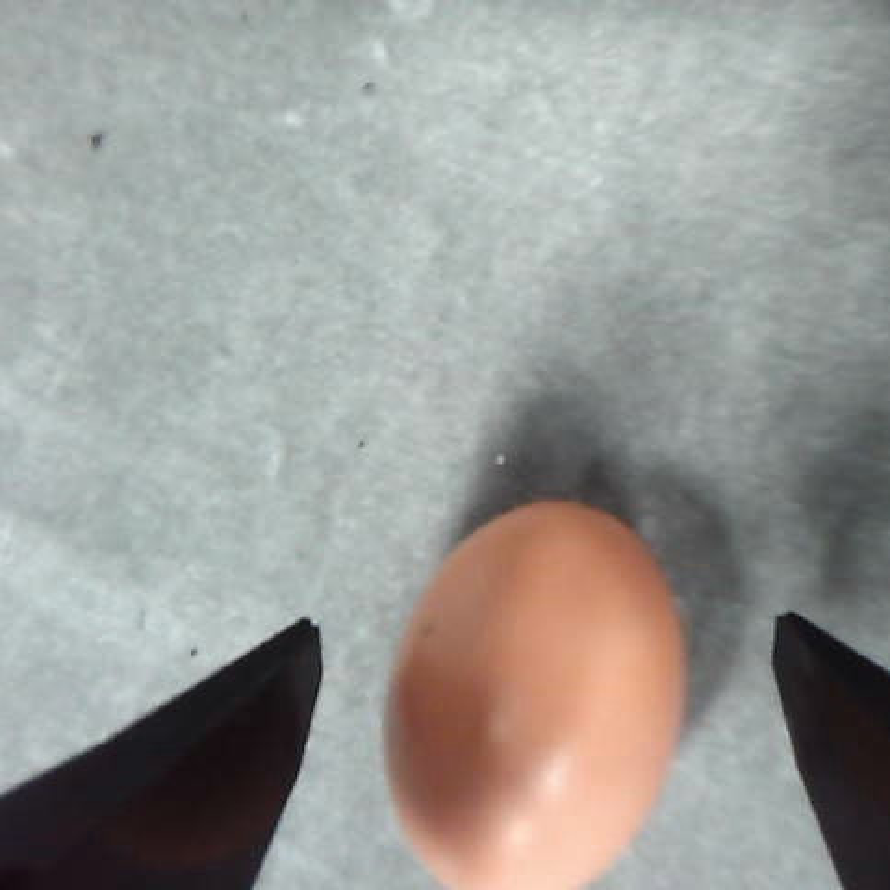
Operator: Distance from the end of the fingers to the egg, please.
Robot: 1.4 centimetres.
